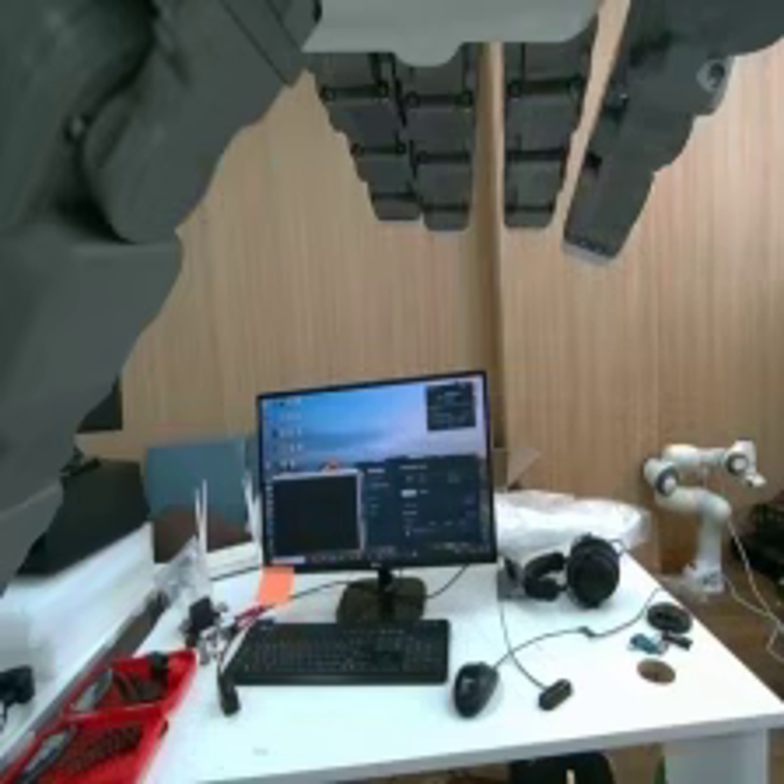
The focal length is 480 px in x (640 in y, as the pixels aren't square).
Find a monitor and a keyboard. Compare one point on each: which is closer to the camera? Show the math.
Monitor: pixel (386, 477), depth ≈ 110.5 cm
Keyboard: pixel (271, 656), depth ≈ 97.1 cm
Comparison: 97.1 < 110.5
Closer: keyboard
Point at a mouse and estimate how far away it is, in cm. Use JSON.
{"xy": [474, 684], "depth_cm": 80.7}
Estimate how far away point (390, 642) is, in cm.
97.3
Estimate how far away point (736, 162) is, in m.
2.670
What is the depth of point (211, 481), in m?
2.610
